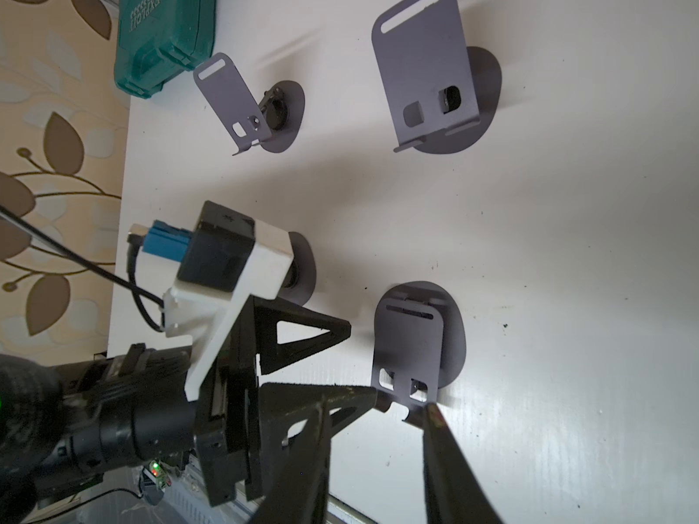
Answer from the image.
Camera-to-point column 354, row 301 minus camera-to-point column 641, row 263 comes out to 12.2 centimeters.
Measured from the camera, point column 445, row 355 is 23.2 centimeters away.
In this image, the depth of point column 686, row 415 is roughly 15.0 centimeters.
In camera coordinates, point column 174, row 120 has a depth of 52.9 centimeters.
